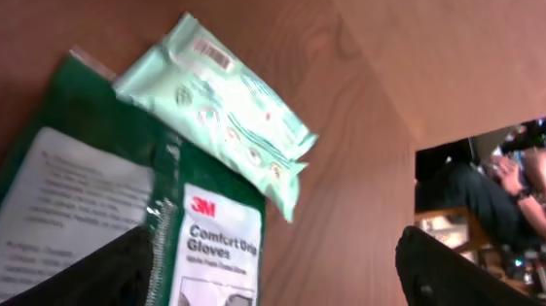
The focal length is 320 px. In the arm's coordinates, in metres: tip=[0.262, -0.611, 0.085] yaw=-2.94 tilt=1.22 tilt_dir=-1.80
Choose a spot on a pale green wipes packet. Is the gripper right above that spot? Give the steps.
Pale green wipes packet: pixel (188, 81)
Going straight down, the gripper lands at: (132, 270)
Offset right in the picture ≈ 0.000 m
Offset up in the picture ≈ 0.105 m
Picture right, in the arm's axes = (cos(yaw), sin(yaw)) = (cos(-2.94), sin(-2.94)) = (-0.980, -0.200)
Picture up, in the arm's axes = (-sin(yaw), cos(yaw)) = (0.200, -0.980)
Move = offset right × picture right + offset up × picture up = 0.000 × (-0.980, -0.200) + 0.105 × (0.200, -0.980) = (0.021, -0.103) m
Goal = tip + move = (0.262, -0.611) + (0.021, -0.103) = (0.283, -0.714) m
Length of the move = √(0.021² + (-0.103)²) = 0.105 m
Lined up (within 0.02 m)? 0.105 ≥ 0.02, so no
